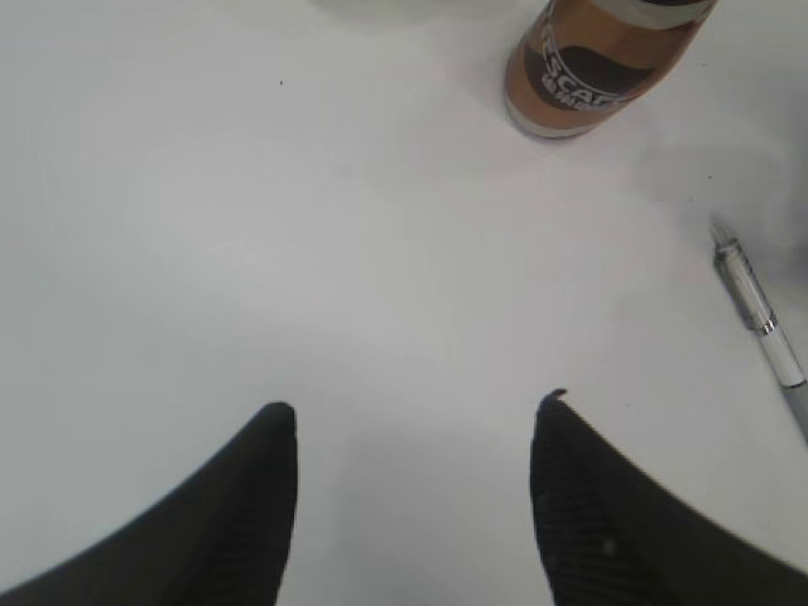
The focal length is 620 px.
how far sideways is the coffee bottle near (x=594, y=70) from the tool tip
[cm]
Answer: 7cm to the right
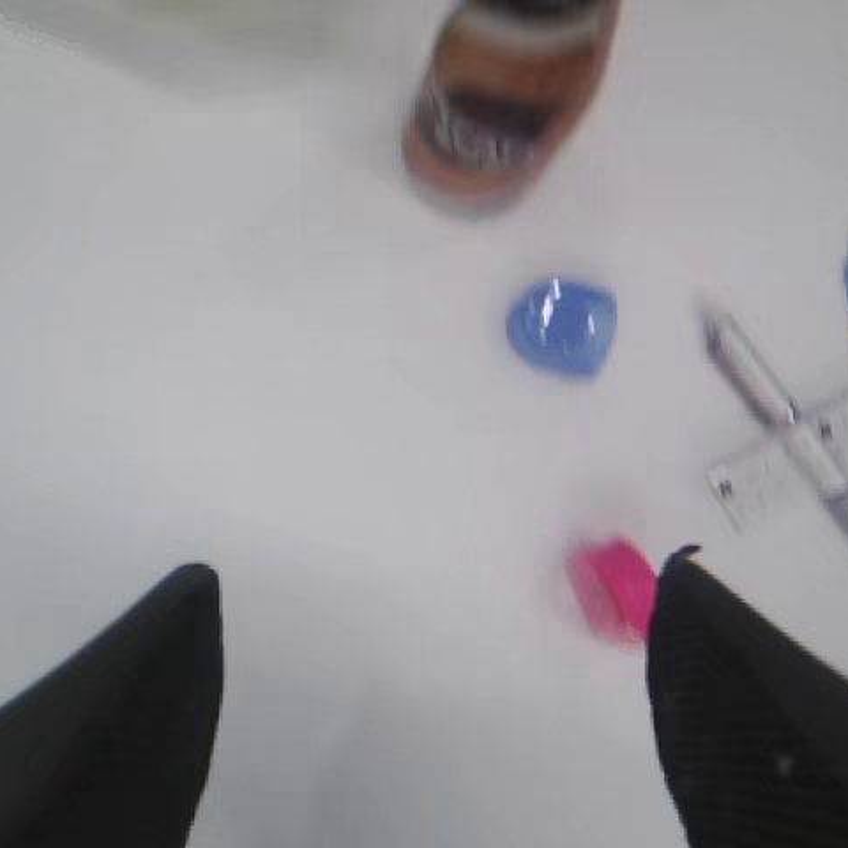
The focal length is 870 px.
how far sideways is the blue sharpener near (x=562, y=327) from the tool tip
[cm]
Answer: 5cm to the right
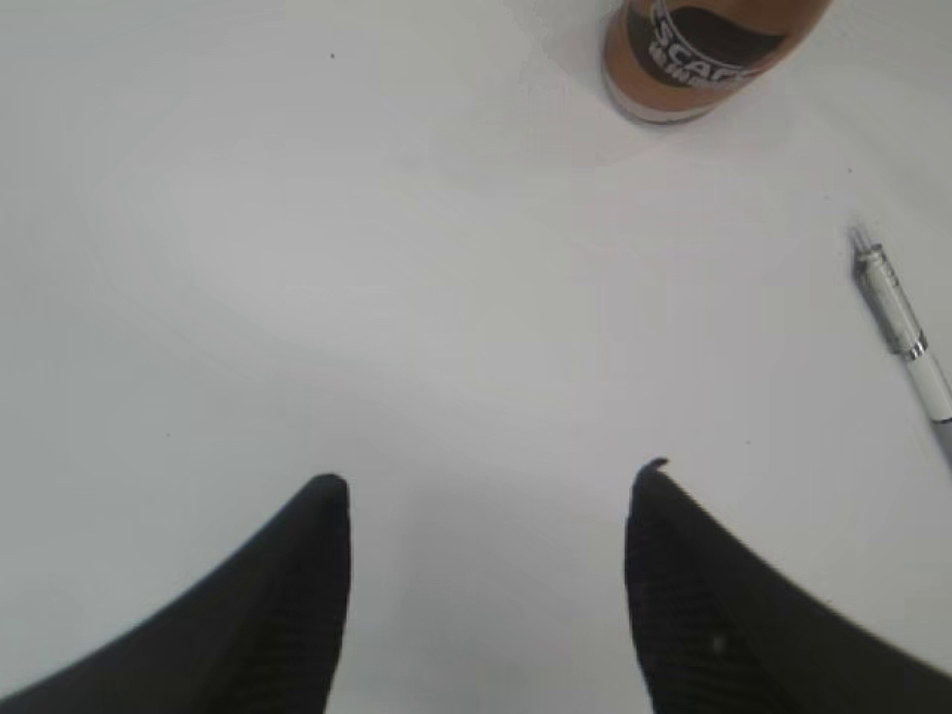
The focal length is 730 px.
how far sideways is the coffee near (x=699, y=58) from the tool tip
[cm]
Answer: 7cm to the right
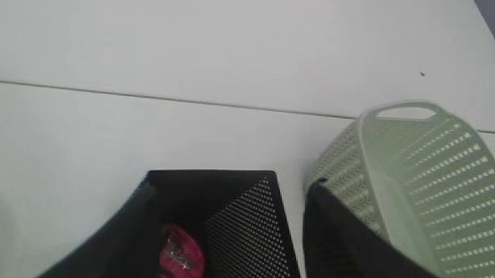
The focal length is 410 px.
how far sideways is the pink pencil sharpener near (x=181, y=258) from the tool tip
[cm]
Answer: 3cm to the left
